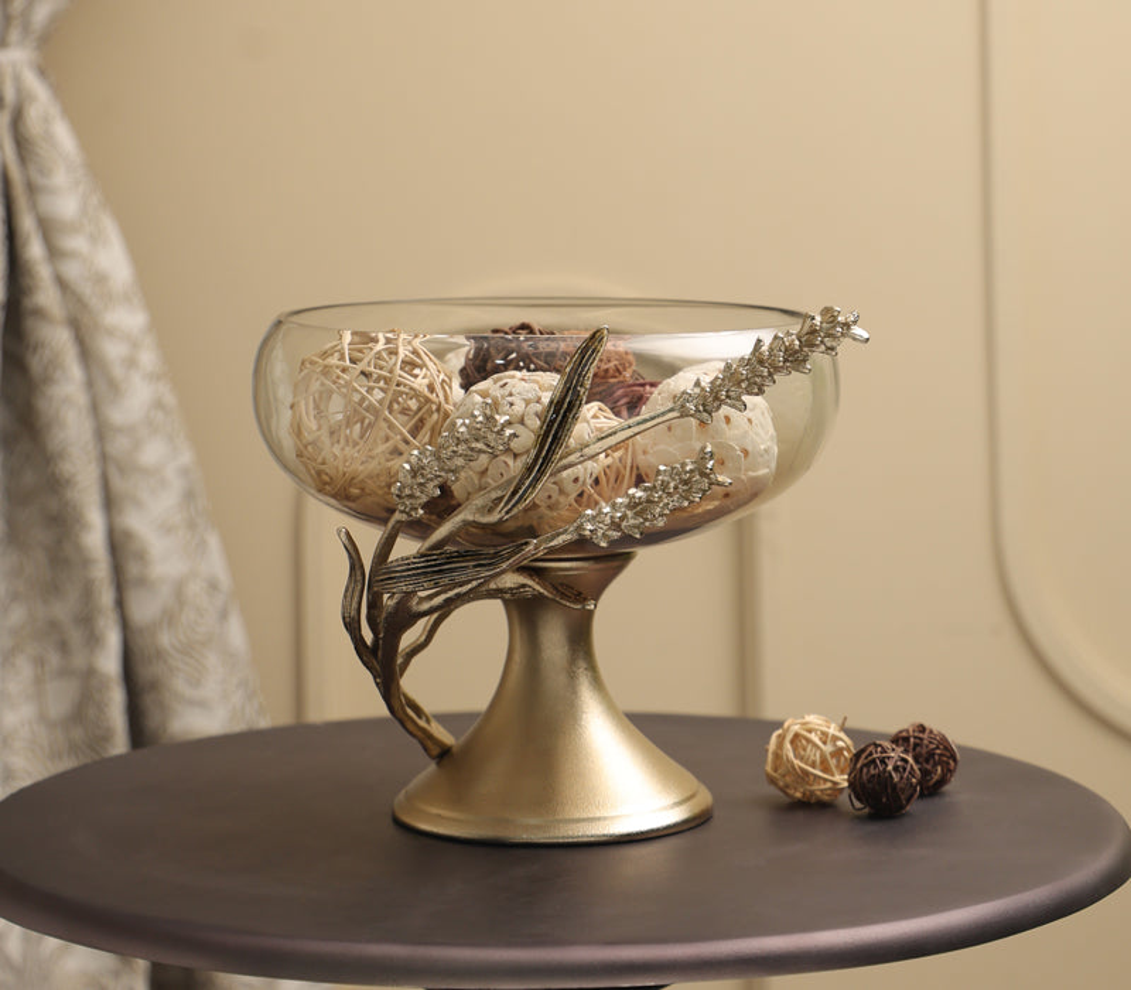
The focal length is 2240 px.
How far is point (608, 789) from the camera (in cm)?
95.9
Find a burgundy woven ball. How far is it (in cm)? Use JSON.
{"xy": [882, 779], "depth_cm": 98.8}
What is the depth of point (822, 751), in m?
1.007
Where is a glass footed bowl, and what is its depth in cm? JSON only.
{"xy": [512, 369], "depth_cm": 92.7}
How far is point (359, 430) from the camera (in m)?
0.934
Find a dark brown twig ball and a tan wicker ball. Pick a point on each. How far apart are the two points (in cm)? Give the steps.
Dark brown twig ball: pixel (929, 755), depth ≈ 102.7 cm
Tan wicker ball: pixel (366, 415), depth ≈ 92.9 cm
Gap in the image plane ≈ 29.2 cm
Depth gap = 102.7 - 92.9 = 9.8 cm
Straight-line distance = sqrt(gap in the image plane^2 + depth gap^2) = sqrt(29.2^2 + 9.8^2) = 30.8 cm
